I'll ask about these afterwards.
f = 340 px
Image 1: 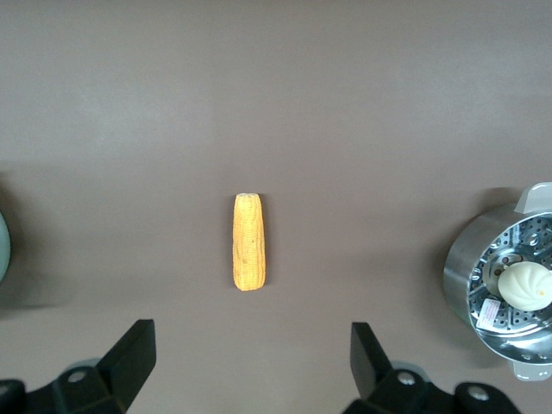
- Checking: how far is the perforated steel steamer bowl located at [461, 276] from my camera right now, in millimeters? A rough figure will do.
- Approximately 498 millimeters.
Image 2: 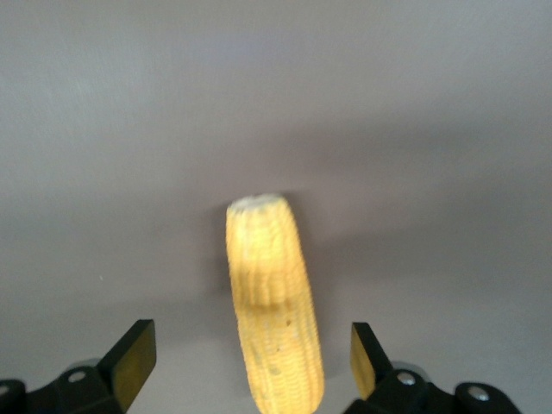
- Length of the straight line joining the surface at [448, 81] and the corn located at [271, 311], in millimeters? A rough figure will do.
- They're about 172 millimeters apart.
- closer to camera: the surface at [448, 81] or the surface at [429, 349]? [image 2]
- The surface at [448, 81] is closer to the camera.
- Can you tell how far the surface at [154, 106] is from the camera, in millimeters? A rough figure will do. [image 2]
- Its depth is about 197 millimeters.
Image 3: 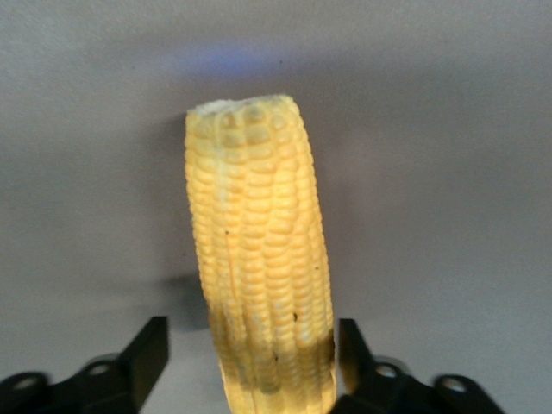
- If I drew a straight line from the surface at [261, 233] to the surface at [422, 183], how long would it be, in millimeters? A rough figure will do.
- Just about 84 millimeters.
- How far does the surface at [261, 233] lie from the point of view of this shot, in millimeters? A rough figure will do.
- The depth is 102 millimeters.
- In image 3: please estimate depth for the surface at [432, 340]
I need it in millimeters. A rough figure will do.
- Estimated at 186 millimeters.
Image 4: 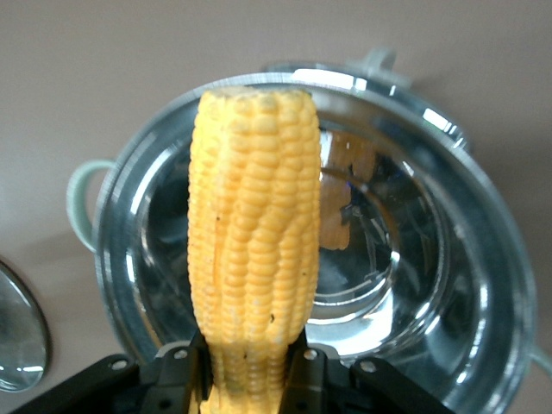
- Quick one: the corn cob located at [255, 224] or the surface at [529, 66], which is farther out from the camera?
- The surface at [529, 66].
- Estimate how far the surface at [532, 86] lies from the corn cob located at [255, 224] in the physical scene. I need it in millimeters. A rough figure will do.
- I get 235 millimeters.
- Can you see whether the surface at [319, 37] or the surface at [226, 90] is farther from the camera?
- the surface at [319, 37]
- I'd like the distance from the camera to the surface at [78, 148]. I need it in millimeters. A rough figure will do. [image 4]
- Roughly 361 millimeters from the viewpoint.
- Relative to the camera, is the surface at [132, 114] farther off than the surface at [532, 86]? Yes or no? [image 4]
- Yes
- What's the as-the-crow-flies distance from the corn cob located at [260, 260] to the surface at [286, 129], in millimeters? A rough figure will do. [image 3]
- About 41 millimeters, straight-line.
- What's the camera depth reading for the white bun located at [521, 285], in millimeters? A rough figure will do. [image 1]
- 520 millimeters or so.
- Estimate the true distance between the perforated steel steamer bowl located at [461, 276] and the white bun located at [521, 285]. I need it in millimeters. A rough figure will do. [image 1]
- Straight line: 111 millimeters.
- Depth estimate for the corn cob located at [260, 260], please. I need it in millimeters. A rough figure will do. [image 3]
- 105 millimeters from the camera.
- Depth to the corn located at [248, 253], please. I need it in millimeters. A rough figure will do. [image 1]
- I'd estimate 512 millimeters.
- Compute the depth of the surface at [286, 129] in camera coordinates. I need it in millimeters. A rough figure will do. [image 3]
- Approximately 98 millimeters.
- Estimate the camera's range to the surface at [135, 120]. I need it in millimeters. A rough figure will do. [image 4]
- The surface at [135, 120] sits about 330 millimeters away.
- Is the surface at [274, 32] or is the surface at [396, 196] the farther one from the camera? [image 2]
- The surface at [396, 196], I'd say.
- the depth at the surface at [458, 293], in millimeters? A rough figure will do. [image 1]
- Its depth is about 506 millimeters.
